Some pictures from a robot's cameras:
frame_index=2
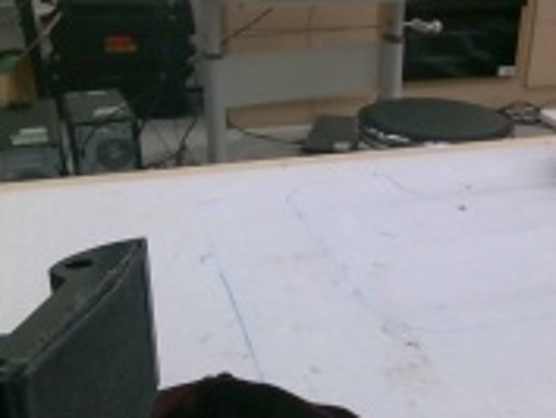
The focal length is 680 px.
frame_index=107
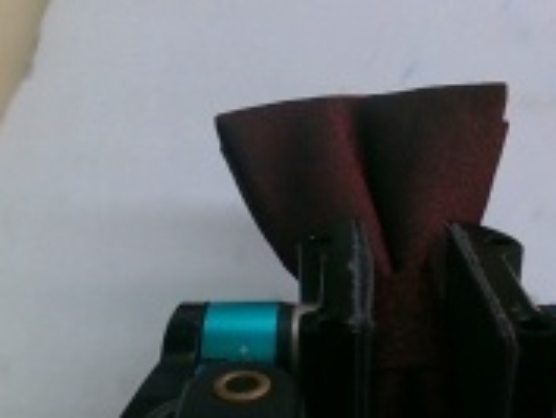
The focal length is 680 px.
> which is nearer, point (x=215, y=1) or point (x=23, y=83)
Point (x=23, y=83)
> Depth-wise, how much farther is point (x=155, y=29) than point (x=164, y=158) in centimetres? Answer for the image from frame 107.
Approximately 4.8 cm
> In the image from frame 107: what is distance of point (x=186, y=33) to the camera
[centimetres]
Approximately 24.8 cm
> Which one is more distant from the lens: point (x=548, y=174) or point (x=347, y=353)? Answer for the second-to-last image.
Point (x=548, y=174)
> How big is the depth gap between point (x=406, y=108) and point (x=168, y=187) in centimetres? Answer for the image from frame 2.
Approximately 98.7 cm
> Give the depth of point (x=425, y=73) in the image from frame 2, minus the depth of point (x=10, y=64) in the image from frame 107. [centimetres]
259.1 cm
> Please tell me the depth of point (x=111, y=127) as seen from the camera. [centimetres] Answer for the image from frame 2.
Approximately 165.8 cm
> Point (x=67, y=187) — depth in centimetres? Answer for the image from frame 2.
Approximately 42.2 cm
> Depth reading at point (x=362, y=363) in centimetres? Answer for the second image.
Approximately 7.7 cm
